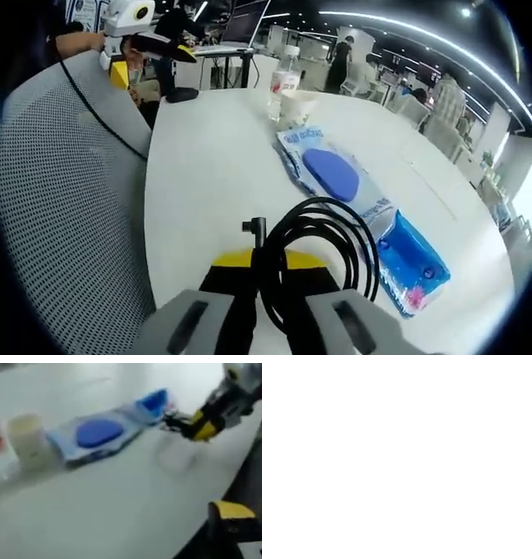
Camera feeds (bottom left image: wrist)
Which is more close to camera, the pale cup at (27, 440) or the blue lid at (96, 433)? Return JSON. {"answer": "pale cup"}
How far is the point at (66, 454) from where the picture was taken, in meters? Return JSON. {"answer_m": 0.317}
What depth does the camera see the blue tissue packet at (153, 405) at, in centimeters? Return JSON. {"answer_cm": 48.3}
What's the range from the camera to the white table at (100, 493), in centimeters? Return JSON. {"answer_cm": 28.8}
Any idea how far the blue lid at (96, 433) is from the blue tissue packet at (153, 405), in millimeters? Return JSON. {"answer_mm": 188}
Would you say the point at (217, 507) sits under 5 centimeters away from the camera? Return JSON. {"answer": false}
